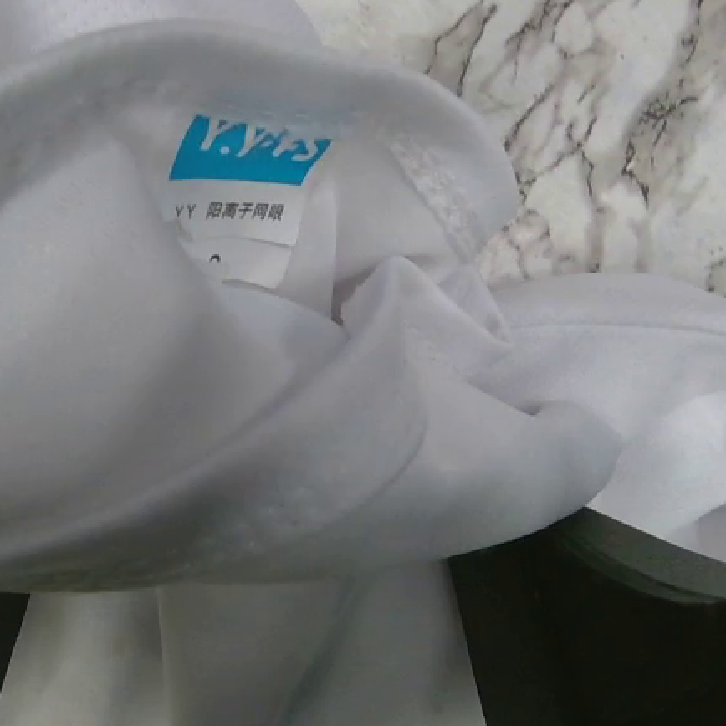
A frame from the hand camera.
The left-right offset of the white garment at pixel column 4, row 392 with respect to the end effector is 0.8 in left.
